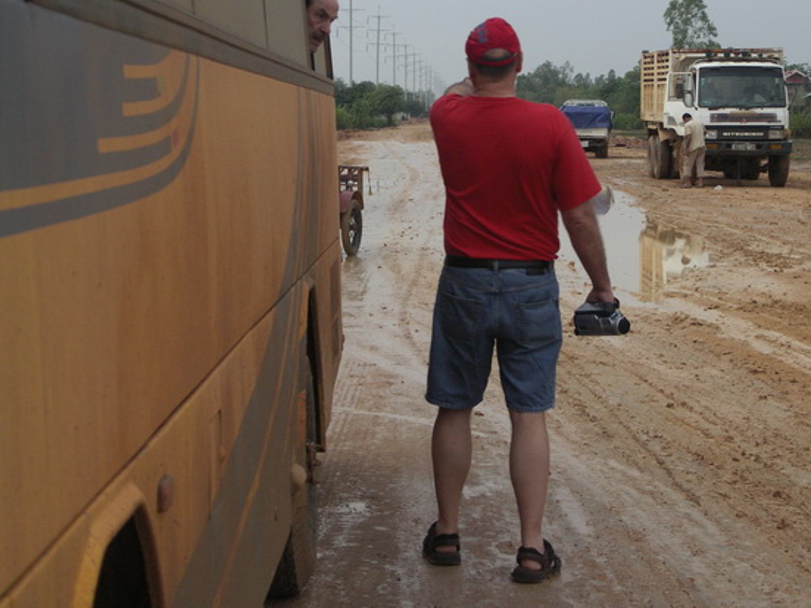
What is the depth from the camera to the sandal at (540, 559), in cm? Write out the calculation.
Opposite edges: (512, 569), (561, 569)
Physical span across the view ≈ 15.6 cm
Span in the image = 561 − 512 = 49 px
Focal length ≈ 2540 px
Distance = focal length × physical span ÷ span in the image = 2540 × 15.6 ÷ 49 = 808.7 cm
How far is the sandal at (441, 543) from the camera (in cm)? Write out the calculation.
Opposite edges: (435, 522), (435, 566)
Physical span across the view ≈ 14.6 cm
Span in the image = 566 − 522 = 44 px
Distance = focal length × physical span ÷ span in the image = 2540 × 14.6 ÷ 44 = 842.8 cm
